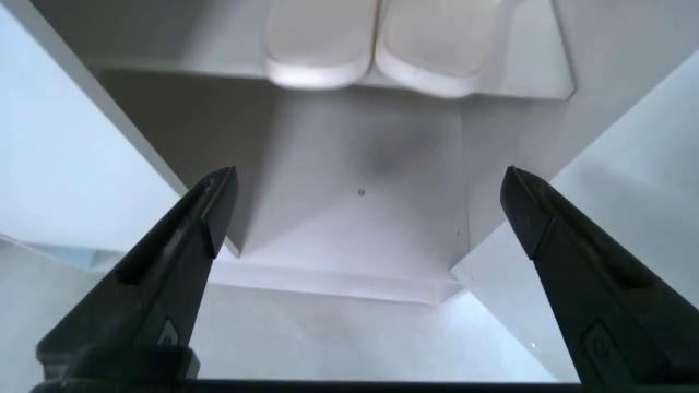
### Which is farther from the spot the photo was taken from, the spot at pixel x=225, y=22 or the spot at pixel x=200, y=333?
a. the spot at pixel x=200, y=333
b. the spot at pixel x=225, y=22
a.

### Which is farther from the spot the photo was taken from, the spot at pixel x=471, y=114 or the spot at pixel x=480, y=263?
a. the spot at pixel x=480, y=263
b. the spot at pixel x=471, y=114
b.

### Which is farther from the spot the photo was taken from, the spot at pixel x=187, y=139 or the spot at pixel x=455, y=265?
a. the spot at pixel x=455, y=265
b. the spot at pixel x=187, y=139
b.

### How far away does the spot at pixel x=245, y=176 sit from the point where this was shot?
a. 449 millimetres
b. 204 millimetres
a.

